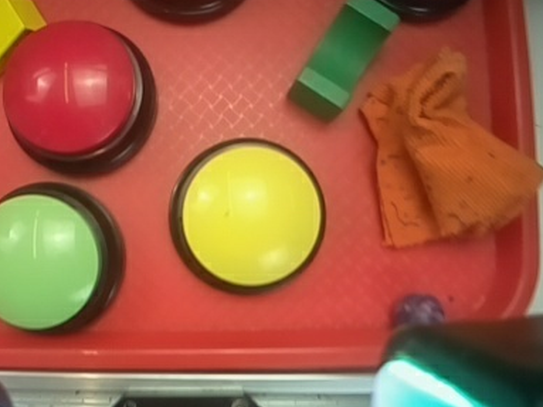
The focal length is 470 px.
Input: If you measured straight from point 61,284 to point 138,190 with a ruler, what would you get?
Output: 7.0 centimeters.
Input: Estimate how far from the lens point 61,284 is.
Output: 23.1 centimeters.
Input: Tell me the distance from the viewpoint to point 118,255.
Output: 25.6 centimeters.
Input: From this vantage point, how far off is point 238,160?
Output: 24.3 centimeters.
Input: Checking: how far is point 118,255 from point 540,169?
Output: 22.9 centimeters.
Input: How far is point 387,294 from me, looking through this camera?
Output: 28.5 centimeters.
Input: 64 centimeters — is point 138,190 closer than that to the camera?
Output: Yes.
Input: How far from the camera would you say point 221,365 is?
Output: 25.7 centimeters.
